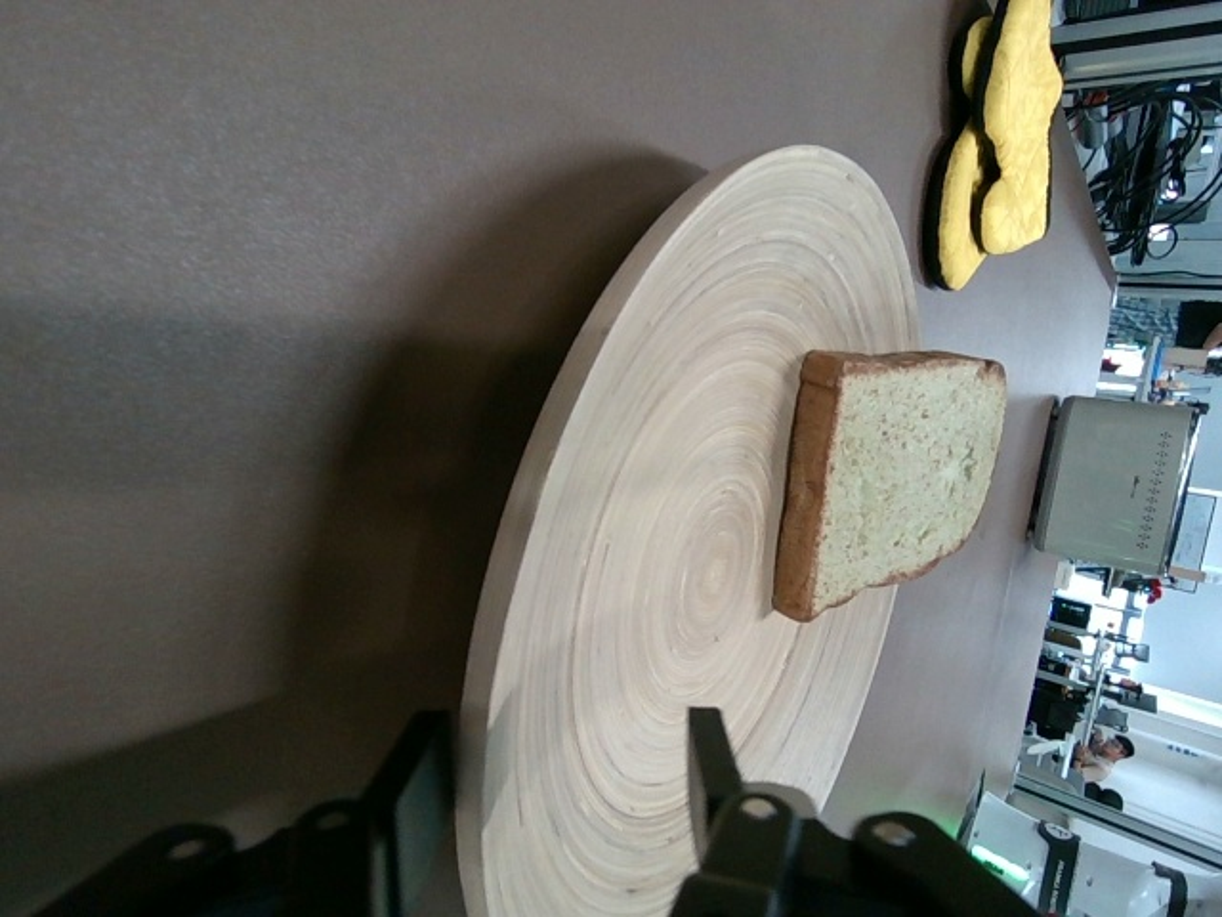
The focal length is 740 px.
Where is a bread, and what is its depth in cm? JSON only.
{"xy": [898, 430], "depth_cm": 32.3}
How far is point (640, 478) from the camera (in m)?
0.224
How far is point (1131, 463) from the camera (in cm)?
104.1
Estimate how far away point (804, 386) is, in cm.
30.1
